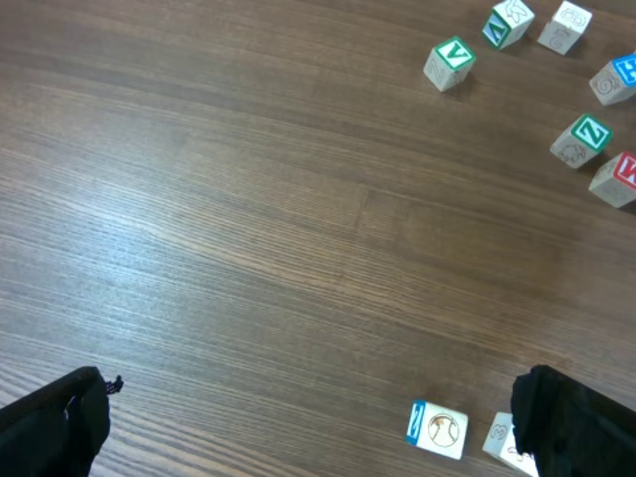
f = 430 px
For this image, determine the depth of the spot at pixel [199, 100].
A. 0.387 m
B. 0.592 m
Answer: A. 0.387 m
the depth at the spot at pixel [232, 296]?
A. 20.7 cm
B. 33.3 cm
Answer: B. 33.3 cm
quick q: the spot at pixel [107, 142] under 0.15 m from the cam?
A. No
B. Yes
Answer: A. No
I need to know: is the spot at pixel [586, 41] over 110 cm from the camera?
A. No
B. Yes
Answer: A. No
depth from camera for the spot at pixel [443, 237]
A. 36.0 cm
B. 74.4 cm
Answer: A. 36.0 cm
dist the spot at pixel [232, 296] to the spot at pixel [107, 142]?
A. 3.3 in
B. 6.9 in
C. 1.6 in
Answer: B. 6.9 in
